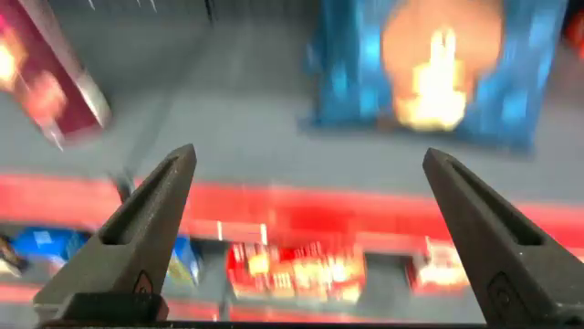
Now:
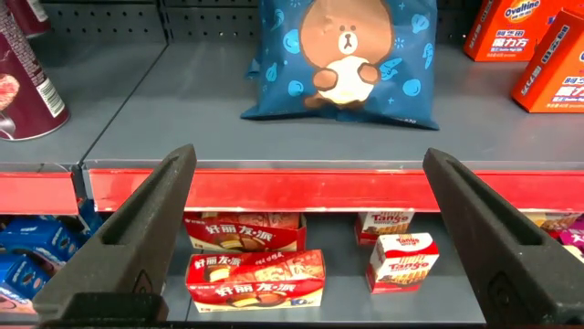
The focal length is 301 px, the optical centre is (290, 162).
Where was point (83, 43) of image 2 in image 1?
[119, 19]
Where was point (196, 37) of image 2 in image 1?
[241, 12]
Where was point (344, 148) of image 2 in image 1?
[421, 170]
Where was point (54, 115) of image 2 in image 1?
[96, 114]
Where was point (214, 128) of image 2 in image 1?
[268, 135]
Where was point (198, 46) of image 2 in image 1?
[242, 24]
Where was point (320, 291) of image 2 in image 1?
[360, 287]
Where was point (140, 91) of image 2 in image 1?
[184, 83]
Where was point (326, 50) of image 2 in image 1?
[413, 55]
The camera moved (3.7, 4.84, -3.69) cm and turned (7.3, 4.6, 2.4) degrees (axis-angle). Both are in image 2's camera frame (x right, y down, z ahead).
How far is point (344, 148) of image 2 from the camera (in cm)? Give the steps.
Same point in image 1: (421, 170)
Lens distortion: small
Without the rotation = (421, 170) rotated by (-7.3, -4.6, -2.4) degrees = (395, 203)
Disparity in y = 203 − 148 = 55 px
Pixels from centre = 203 − 162 = 41 px
Depth = (focal length × move down − pixels from centre × move ahead) / disparity = (301 × 4.84 − 41 × (-3.69)) / 55 = (1456.84 − (-151.29)) / 55 = 1608.13 / 55 = 29.2 cm
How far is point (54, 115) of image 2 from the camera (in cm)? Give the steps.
Same point in image 1: (96, 114)
Lens distortion: small
Without the rotation = (96, 114) rotated by (-7.3, -4.6, -2.4) degrees = (61, 160)
Disparity in y = 160 − 115 = 45 px
Pixels from centre = 160 − 162 = -2 px
Depth = (focal length × move down − pixels from centre × move ahead) / disparity = (301 × 4.84 − (-2) × (-3.69)) / 45 = (1456.84 − 7.38) / 45 = 1449.46 / 45 = 32.2 cm
